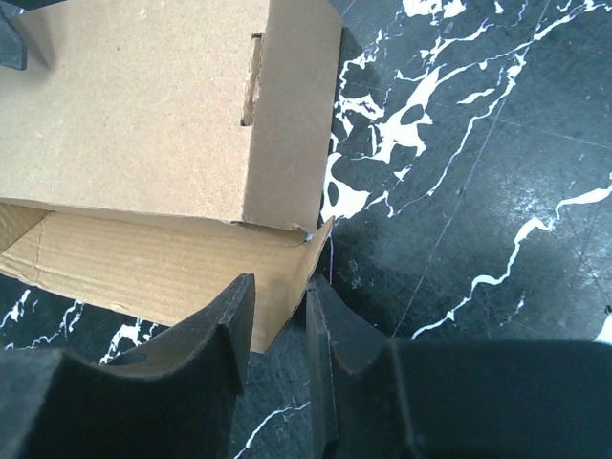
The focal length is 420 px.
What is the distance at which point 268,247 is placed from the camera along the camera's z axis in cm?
17.6

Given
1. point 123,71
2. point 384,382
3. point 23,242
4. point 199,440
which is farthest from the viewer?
point 23,242

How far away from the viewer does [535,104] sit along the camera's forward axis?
0.140 meters

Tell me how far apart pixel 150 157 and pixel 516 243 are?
0.427ft

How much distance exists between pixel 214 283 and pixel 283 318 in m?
0.039

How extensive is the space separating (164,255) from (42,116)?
8.2cm

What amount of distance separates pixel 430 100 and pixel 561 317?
8.7 centimetres

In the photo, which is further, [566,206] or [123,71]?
[123,71]

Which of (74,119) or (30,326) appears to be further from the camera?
(30,326)

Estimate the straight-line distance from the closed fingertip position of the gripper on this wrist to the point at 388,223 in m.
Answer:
0.048

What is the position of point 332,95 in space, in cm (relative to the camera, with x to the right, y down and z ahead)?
(1.1, -5.5, 17.1)

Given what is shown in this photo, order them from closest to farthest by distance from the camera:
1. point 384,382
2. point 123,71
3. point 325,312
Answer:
point 384,382
point 325,312
point 123,71

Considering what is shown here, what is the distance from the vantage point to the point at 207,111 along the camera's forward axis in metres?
0.137

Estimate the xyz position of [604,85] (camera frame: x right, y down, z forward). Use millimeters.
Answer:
(94, -45, 132)

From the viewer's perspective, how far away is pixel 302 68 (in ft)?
0.491

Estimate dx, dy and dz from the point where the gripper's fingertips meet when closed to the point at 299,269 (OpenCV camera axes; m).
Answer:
(0.008, -0.004, 0.013)

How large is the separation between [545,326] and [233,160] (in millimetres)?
113

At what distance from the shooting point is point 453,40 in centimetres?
15.4

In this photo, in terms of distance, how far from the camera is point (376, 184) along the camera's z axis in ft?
0.536

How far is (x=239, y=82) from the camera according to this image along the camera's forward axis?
0.131 m

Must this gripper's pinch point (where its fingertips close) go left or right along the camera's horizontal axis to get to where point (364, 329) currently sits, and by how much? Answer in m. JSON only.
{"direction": "right", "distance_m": 0.023}

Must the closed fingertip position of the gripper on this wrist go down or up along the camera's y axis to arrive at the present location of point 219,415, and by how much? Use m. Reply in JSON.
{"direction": "down", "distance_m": 0.022}

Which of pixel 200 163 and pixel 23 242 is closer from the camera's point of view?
pixel 200 163

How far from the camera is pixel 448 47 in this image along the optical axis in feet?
0.509

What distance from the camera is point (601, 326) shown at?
0.127 meters

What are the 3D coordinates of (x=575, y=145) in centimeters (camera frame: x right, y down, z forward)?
(8.7, -2.7, 13.4)
